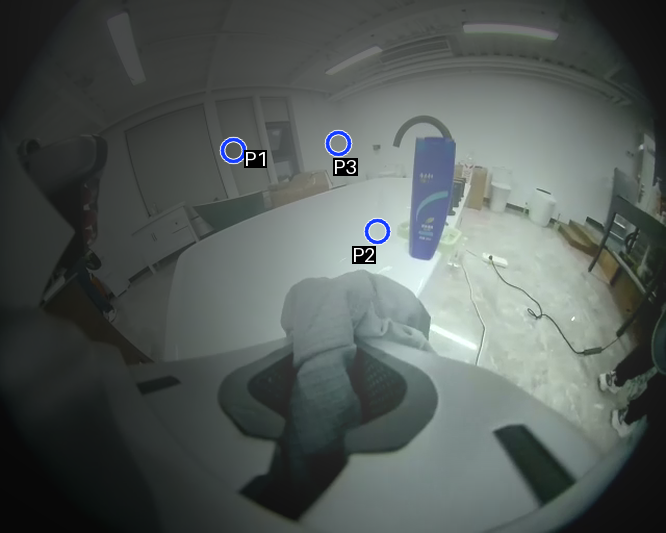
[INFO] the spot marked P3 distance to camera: 3.7 m.
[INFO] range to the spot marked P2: 1.4 m.
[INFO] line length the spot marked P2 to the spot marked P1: 3.4 m.
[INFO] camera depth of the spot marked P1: 2.5 m.
